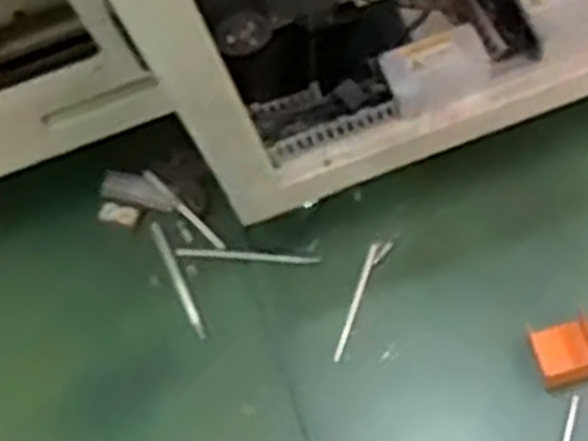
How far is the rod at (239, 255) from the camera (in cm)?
163.9
